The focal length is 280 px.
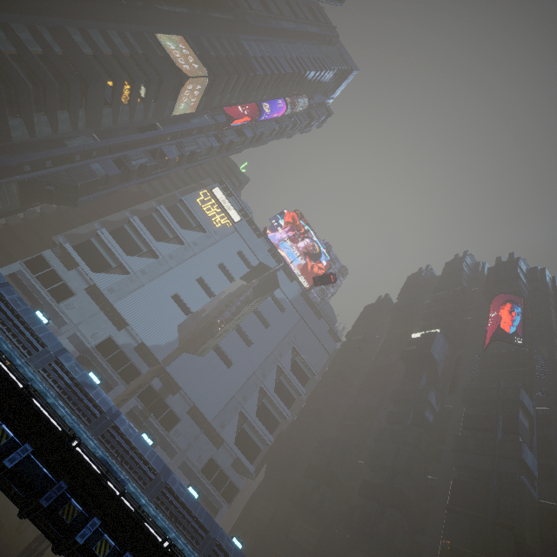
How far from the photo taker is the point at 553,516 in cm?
2756

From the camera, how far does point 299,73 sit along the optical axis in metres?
72.9

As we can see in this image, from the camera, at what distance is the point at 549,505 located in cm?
2844

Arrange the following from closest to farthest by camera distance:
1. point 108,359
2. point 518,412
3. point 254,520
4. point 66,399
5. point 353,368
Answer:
point 66,399
point 518,412
point 108,359
point 254,520
point 353,368

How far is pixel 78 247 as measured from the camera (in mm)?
45625

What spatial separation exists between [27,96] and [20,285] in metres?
24.4

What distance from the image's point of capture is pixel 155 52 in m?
45.5

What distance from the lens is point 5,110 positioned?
109 feet

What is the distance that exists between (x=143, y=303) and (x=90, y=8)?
140 feet

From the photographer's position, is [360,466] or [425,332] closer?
[360,466]

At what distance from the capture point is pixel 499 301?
2227 inches

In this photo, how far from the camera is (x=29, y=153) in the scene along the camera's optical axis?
126 feet

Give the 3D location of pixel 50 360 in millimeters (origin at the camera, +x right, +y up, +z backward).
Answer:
(-15586, -5611, -19000)

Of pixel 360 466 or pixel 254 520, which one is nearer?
pixel 360 466

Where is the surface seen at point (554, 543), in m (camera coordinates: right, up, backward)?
(25.80, -24.74, -26.00)

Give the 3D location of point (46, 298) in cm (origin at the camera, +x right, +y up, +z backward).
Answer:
(-3373, -297, -4050)

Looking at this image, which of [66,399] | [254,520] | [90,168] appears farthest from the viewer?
[254,520]

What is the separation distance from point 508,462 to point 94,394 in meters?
41.6

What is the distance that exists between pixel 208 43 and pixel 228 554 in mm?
75541

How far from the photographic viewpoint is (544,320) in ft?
157

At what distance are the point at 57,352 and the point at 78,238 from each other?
119 ft

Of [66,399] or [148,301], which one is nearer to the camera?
[66,399]

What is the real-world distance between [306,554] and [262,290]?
1951 inches
